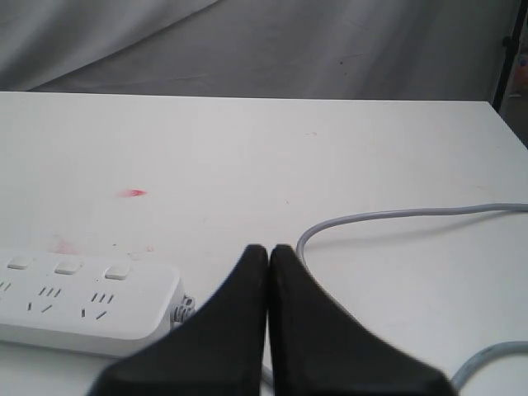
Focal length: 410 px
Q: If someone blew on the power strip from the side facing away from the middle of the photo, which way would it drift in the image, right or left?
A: right
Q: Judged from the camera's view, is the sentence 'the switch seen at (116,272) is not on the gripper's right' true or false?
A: true
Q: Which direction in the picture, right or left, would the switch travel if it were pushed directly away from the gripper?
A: left
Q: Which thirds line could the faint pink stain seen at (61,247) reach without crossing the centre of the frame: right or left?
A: left
